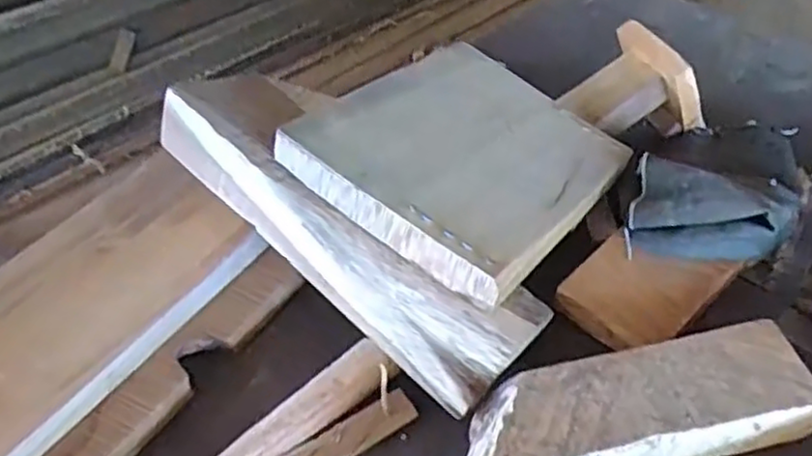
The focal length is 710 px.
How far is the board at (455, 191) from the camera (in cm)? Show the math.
Edges: (286, 123), (520, 283)
Actual size: about 16.6 cm
Size in pixels = sqrt((520 - 286)^2 + (283 - 123)^2) = 283 px
Distance = focal length * actual size / size in pixels = 710 * 16.6 / 283 = 41.6 cm
